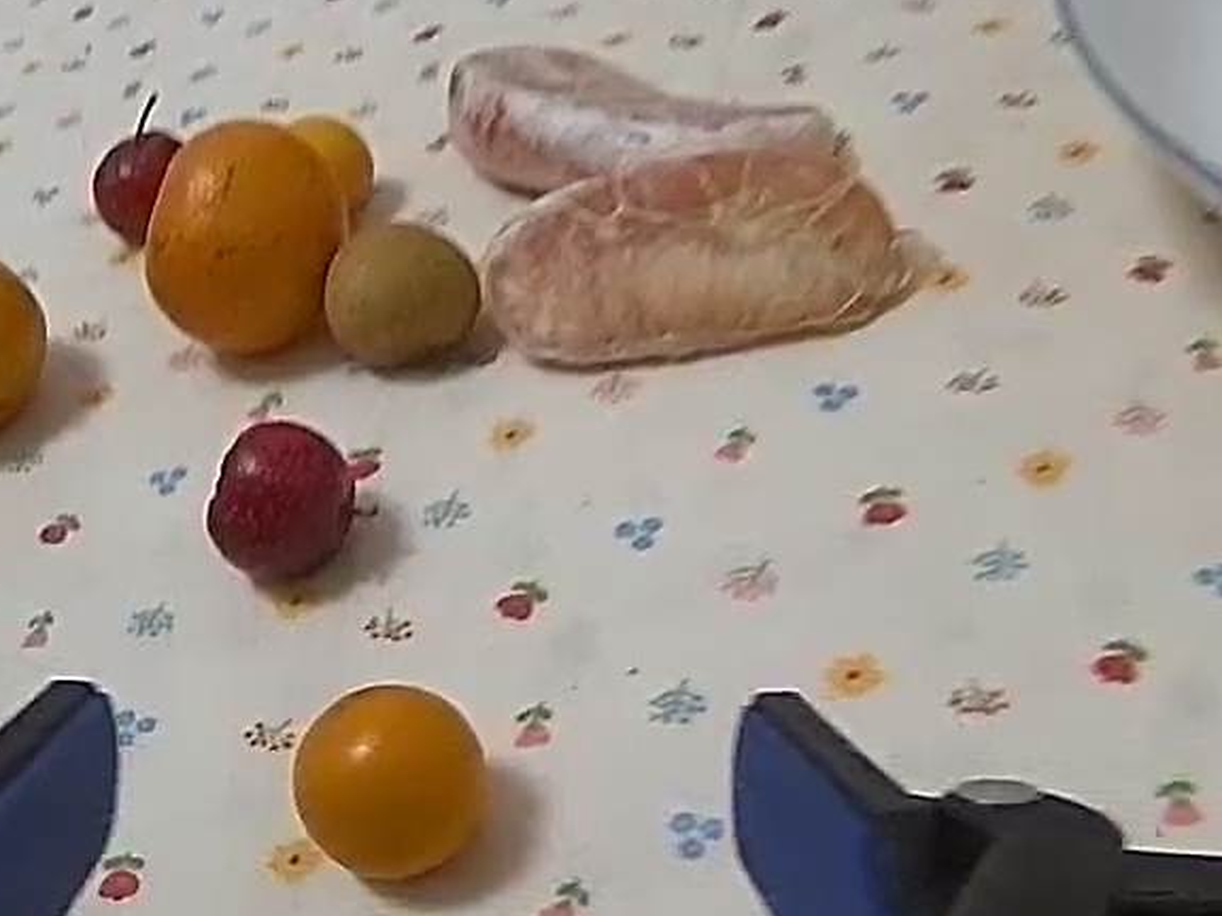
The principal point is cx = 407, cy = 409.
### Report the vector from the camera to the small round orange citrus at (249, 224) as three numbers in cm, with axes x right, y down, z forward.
(-3.1, -2.0, 28.6)

